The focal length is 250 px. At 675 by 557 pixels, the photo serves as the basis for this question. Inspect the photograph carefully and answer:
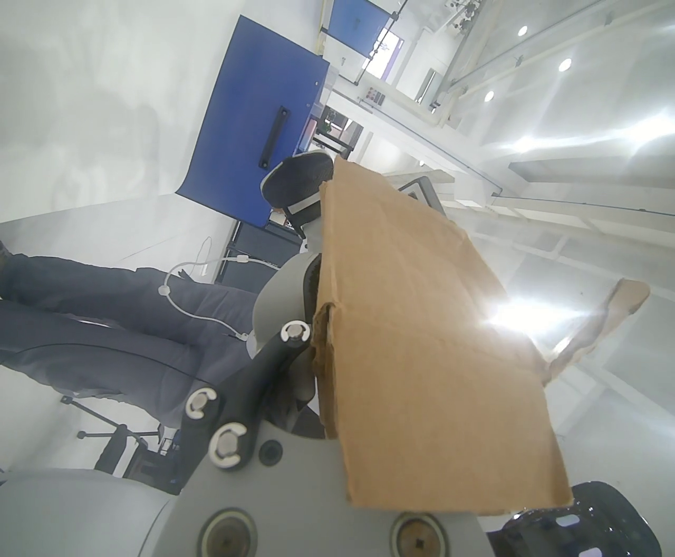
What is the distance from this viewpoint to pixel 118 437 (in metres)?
1.585

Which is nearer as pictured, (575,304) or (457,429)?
(457,429)

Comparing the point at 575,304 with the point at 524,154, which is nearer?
the point at 575,304

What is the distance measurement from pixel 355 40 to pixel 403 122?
2037 mm

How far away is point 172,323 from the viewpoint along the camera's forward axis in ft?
2.576

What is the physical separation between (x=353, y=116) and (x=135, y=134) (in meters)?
6.461

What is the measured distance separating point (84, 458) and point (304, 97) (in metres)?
2.845

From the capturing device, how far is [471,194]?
18.548 ft

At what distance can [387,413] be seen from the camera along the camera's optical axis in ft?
0.199

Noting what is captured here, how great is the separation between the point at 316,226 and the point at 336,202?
0.128 metres

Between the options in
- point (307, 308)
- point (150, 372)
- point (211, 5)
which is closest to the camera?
point (307, 308)

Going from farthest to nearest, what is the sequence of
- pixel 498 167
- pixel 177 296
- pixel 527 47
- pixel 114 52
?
pixel 498 167 > pixel 527 47 > pixel 177 296 > pixel 114 52

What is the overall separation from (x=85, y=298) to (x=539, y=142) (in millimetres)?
6220

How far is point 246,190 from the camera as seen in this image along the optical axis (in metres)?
0.592

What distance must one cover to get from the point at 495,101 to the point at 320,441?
6.994m

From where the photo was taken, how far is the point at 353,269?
82 mm

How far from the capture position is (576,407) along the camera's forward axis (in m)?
3.272

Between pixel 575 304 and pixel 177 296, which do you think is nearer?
pixel 177 296

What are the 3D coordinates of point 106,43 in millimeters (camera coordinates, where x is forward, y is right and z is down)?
(211, -210, -222)

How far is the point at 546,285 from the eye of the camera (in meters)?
4.323

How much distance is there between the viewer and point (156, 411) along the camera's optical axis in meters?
0.668

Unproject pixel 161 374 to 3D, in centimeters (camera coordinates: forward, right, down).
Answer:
(68.2, -46.4, 26.7)

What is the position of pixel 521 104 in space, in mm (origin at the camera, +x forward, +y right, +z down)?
(4392, 3599, -3227)
